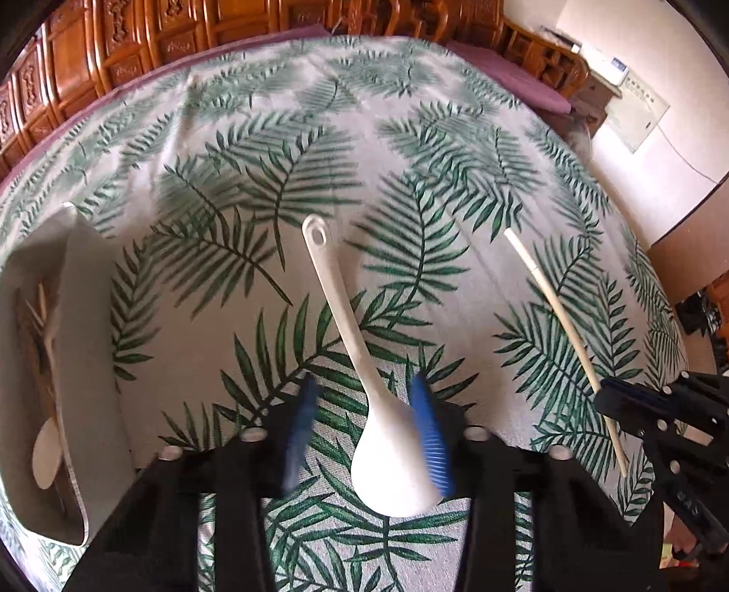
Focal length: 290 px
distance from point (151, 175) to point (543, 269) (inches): 13.6
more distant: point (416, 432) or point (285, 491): point (416, 432)
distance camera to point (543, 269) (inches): 7.6
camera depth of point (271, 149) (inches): 8.3
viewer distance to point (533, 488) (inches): 2.3
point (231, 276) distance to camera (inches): 6.3
